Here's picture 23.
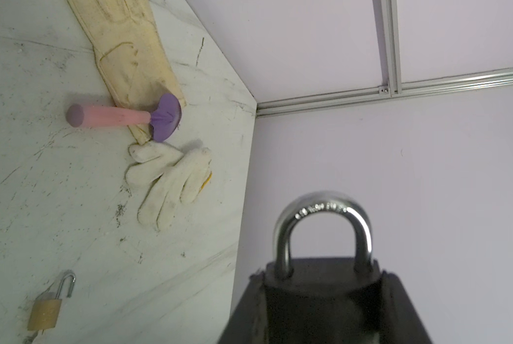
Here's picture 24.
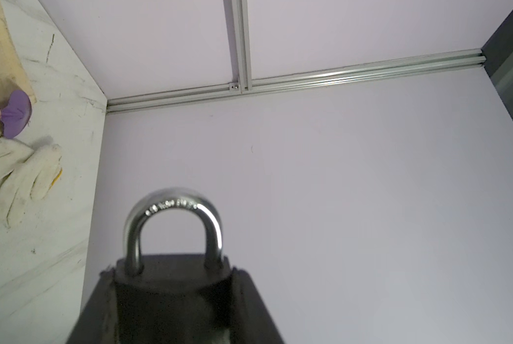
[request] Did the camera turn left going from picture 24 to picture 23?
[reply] yes
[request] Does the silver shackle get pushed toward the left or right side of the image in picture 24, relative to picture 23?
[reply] left
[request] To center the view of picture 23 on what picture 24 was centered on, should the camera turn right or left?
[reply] right
